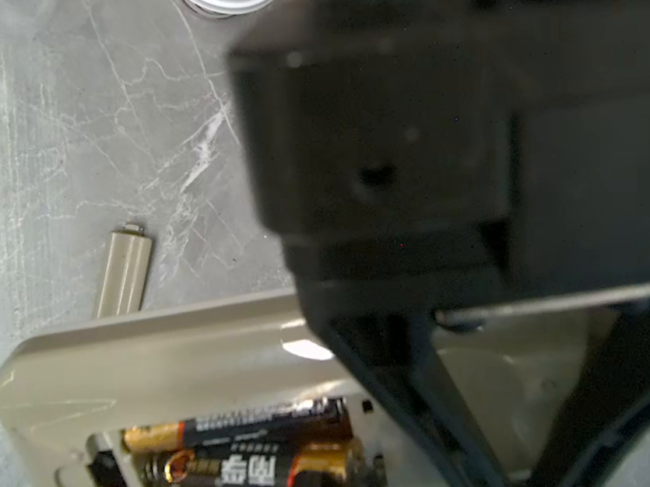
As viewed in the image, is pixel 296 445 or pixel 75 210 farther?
pixel 75 210

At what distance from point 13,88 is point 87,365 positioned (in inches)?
9.51

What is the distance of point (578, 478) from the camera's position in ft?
0.32

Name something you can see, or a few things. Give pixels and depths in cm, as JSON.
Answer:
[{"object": "batteries", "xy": [247, 446], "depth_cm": 10.9}]

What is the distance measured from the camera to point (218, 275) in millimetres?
331

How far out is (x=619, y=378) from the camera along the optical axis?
8.3cm

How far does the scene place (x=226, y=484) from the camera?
0.11 meters

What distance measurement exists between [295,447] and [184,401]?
0.078 feet

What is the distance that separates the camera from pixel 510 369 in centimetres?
9.7

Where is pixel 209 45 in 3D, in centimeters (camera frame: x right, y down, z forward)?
(-7.1, -11.4, 31.5)

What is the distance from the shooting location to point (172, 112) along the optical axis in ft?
1.02

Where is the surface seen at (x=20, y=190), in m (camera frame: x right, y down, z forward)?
(-0.166, -0.028, 0.293)

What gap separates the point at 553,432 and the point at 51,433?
0.10 metres

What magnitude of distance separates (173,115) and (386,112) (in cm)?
30.1

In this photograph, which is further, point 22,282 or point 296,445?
point 22,282

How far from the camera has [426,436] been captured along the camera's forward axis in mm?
86

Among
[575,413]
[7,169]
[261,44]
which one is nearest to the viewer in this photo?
[261,44]

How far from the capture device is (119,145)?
1.003 feet
